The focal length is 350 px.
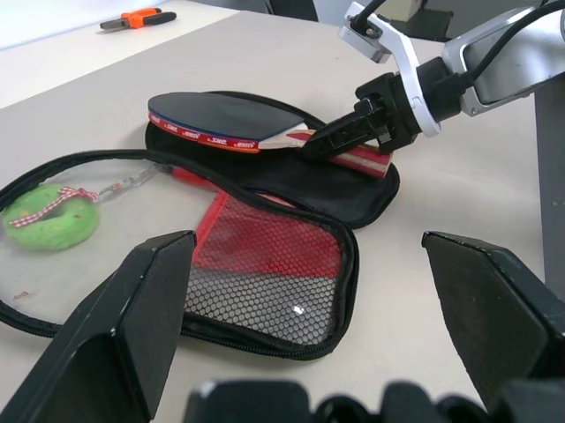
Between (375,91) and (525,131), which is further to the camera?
(525,131)

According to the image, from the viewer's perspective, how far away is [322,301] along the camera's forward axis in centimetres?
23.2

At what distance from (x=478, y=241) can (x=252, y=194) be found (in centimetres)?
21.8

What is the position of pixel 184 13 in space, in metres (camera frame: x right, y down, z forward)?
(-0.221, -0.463, 0.788)

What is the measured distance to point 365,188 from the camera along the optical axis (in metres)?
0.314

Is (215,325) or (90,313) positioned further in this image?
(215,325)

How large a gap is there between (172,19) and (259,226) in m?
0.673

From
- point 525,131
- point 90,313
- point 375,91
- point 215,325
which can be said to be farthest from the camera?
point 525,131

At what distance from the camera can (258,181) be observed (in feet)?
1.026

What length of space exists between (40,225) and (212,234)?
136mm

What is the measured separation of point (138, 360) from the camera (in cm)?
6.3

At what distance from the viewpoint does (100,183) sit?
319mm

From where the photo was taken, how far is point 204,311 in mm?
223

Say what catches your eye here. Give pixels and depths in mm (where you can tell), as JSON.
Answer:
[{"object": "green fuzzy charm", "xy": [48, 224], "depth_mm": 270}, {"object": "table tennis paddle", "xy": [234, 120]}]

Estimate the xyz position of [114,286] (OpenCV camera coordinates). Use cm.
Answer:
(-3.2, 1.4, 6.6)

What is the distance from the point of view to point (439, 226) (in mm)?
289

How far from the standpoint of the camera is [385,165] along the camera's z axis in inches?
12.39

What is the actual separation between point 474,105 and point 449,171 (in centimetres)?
10.1
